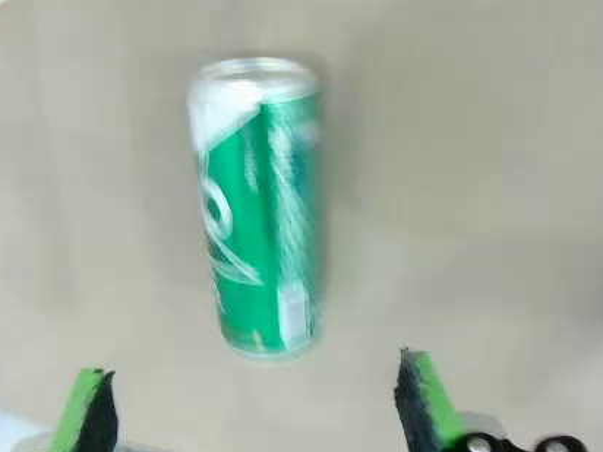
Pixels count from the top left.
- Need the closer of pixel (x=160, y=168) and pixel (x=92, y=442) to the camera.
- Pixel (x=92, y=442).
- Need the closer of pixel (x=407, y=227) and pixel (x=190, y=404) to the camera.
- Pixel (x=407, y=227).
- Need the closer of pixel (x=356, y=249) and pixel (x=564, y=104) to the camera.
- Pixel (x=564, y=104).
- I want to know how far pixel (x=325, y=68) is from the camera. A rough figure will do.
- Approximately 224 mm.
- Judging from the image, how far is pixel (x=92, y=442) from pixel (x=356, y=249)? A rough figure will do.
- Approximately 181 mm.
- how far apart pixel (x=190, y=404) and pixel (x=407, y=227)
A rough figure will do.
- Approximately 201 mm.
